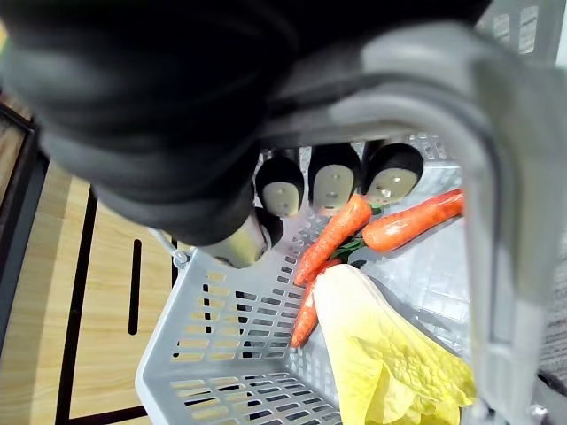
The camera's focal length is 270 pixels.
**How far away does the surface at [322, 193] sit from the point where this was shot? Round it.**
10 centimetres

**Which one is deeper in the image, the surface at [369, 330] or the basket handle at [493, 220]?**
the surface at [369, 330]

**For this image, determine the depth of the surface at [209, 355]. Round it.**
30 centimetres

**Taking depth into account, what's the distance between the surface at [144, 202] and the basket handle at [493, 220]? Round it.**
8 centimetres

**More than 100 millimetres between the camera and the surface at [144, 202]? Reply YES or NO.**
NO

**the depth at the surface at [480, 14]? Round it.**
5 centimetres

